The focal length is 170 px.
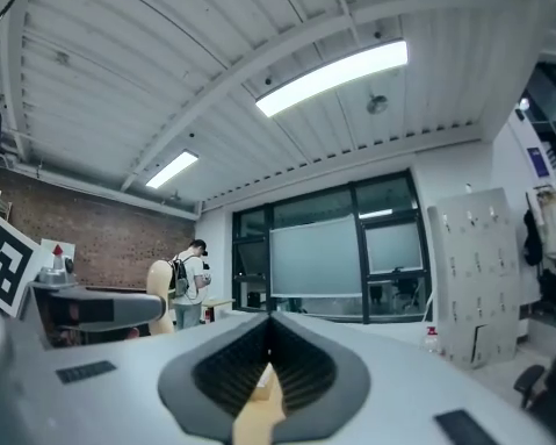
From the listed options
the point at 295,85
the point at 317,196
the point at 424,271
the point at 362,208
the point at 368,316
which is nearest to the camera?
the point at 295,85

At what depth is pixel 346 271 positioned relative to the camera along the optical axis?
2.560 metres

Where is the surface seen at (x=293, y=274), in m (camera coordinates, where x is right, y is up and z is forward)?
(0.268, -0.916, 2.998)

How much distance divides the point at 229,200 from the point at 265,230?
99.9 centimetres

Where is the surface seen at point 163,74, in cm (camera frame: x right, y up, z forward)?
(-101.9, 134.1, 113.1)

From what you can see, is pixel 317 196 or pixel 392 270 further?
pixel 317 196

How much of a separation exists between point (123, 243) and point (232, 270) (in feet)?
7.507

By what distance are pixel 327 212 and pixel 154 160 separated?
116.13 inches

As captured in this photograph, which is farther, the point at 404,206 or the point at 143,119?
the point at 404,206

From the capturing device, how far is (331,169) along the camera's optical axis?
2.585m

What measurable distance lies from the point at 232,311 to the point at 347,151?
11.792ft

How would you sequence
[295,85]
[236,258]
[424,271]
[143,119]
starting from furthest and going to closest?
[236,258]
[424,271]
[143,119]
[295,85]

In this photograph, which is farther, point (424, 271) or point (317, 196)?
point (317, 196)

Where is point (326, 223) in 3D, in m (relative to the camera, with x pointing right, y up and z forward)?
(0.815, -0.019, 2.881)

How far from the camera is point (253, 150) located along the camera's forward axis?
2382mm

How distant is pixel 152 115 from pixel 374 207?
321.8cm

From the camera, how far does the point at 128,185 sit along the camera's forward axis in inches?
98.59

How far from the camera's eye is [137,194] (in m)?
3.016

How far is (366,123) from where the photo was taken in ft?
6.261

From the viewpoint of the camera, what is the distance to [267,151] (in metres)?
2.429

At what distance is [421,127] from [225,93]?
8.051 ft

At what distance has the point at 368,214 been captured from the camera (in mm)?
2570

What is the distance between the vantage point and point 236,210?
3.919 metres
